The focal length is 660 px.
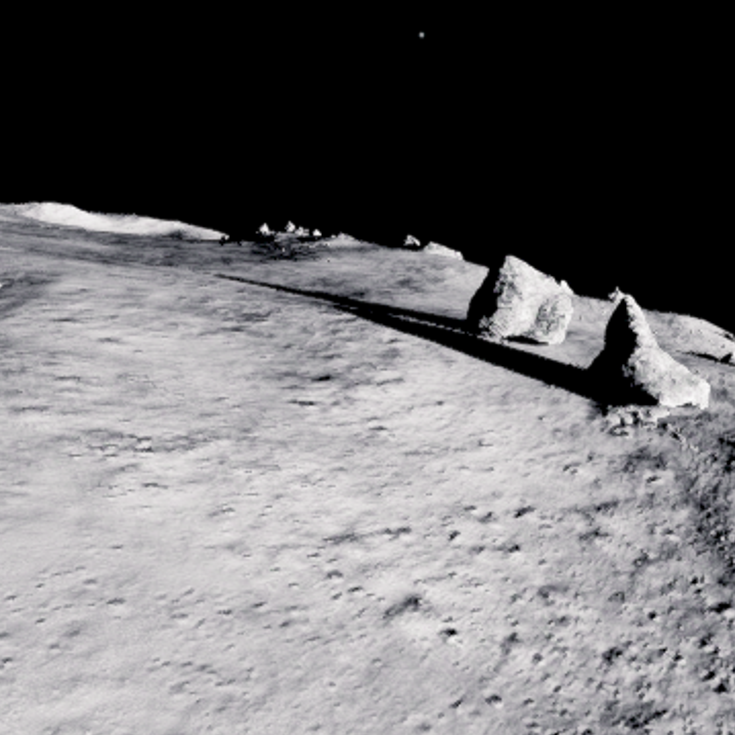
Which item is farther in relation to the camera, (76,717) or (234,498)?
(234,498)

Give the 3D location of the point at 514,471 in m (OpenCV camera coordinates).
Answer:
(6.29, 4.38, 27.71)

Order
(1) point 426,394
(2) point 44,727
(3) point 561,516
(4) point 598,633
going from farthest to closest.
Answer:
(1) point 426,394 → (3) point 561,516 → (4) point 598,633 → (2) point 44,727

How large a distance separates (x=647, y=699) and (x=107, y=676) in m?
12.9

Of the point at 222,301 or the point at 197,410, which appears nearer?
the point at 197,410

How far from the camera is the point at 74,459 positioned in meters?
19.6

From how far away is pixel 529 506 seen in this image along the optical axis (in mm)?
25204

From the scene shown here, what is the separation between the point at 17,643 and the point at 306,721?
5653mm

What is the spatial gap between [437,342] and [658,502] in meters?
19.6

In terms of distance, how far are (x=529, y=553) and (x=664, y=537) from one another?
6478 millimetres

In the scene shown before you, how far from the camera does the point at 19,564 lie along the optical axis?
1490 cm

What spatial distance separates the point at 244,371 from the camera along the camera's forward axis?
99.6ft

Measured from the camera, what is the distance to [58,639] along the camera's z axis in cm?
1324

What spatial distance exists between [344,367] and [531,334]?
63.6 ft

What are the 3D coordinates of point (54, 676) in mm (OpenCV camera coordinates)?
(-5627, 5559, 12415)

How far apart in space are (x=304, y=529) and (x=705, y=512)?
57.6ft

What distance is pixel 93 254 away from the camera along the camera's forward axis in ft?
194

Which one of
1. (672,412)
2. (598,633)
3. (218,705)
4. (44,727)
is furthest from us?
(672,412)

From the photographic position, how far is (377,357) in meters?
37.8

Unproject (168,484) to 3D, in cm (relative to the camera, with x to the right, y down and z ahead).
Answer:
(-584, 342, 1991)

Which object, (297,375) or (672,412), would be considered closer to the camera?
(297,375)

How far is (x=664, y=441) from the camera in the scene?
33443 mm

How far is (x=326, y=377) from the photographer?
32.6m
